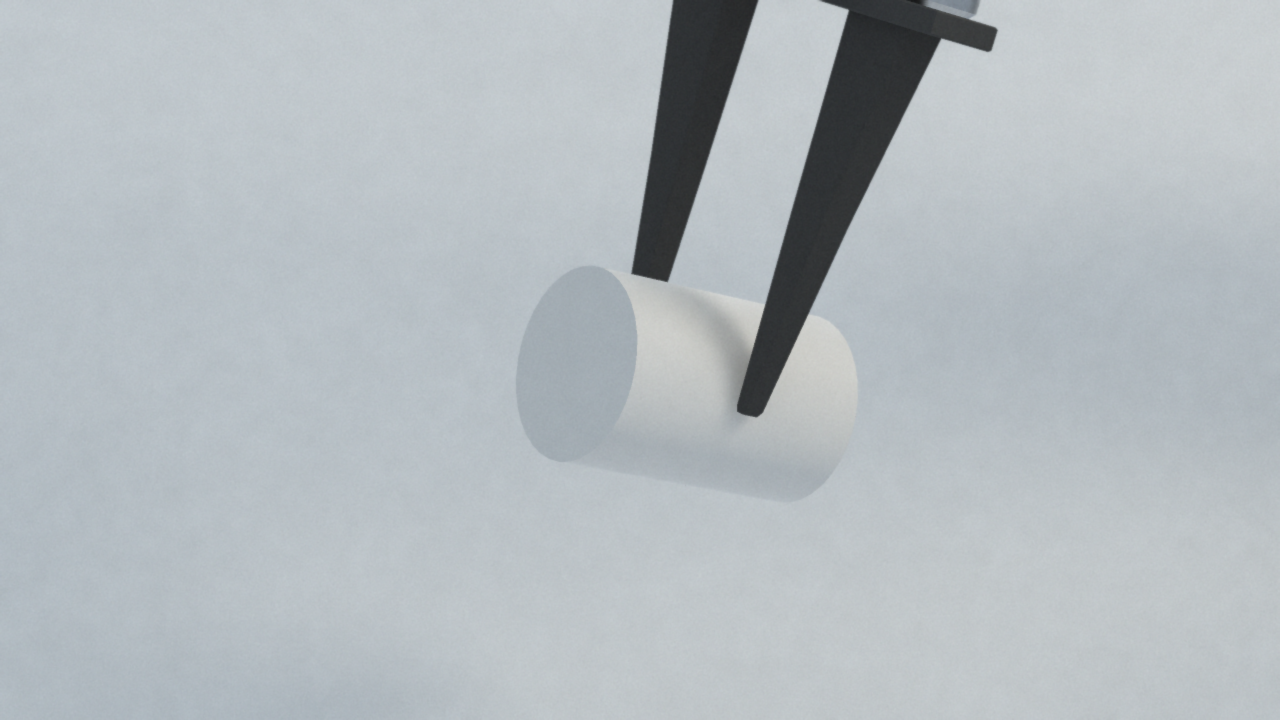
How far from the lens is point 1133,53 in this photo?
4.042 feet

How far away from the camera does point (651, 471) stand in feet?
2.92

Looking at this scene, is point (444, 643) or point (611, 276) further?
point (444, 643)

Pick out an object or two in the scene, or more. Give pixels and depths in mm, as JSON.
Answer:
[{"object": "cylinder", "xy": [679, 388], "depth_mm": 873}]

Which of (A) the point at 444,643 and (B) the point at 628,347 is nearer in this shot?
(B) the point at 628,347

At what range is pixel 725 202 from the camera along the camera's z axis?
1.16 m

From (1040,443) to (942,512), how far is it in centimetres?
4.4

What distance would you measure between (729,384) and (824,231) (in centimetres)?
4.4

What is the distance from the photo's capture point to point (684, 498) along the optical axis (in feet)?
3.41

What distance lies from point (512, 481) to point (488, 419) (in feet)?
0.10

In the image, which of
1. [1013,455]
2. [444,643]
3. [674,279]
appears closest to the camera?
[444,643]

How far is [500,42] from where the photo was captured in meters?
1.24

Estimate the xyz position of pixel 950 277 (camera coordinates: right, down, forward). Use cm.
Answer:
(9.4, -2.5, 112.6)

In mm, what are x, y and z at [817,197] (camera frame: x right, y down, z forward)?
(42, -38, 870)

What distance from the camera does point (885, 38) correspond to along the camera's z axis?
859 mm

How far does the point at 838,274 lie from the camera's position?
3.701 ft

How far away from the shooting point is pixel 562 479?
3.433ft

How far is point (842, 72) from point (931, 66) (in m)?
0.36
